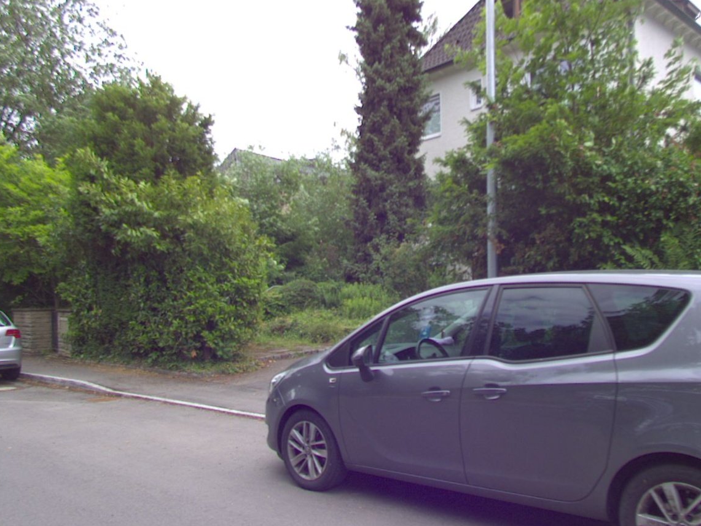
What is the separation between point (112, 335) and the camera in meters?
13.4

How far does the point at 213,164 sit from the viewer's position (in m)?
13.5

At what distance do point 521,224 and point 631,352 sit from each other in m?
4.64

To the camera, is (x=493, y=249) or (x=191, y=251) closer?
(x=493, y=249)

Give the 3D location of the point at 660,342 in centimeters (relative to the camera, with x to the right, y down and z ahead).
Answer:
(159, 40, 311)

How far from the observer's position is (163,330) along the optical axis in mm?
11689

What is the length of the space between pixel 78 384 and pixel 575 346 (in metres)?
9.63

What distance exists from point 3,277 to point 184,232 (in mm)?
6933

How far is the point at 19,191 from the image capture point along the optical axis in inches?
626

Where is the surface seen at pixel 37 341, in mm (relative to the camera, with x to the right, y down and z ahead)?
(-8071, 1985, 15846)

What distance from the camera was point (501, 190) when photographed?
7487mm

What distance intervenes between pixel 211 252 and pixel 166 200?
4.02ft

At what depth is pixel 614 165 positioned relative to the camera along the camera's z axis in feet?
22.6

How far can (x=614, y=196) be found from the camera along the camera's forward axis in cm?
690

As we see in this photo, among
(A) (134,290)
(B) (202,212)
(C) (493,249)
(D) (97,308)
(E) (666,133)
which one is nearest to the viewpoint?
(E) (666,133)

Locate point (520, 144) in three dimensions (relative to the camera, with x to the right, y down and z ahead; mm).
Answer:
(1865, -1269, 6770)

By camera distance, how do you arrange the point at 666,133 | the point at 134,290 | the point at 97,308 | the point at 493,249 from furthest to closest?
the point at 97,308, the point at 134,290, the point at 493,249, the point at 666,133

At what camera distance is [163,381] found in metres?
11.0

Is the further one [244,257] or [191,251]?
[244,257]

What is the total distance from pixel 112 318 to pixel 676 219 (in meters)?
10.7

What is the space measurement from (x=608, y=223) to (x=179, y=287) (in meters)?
7.56

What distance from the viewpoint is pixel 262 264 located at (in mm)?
12021
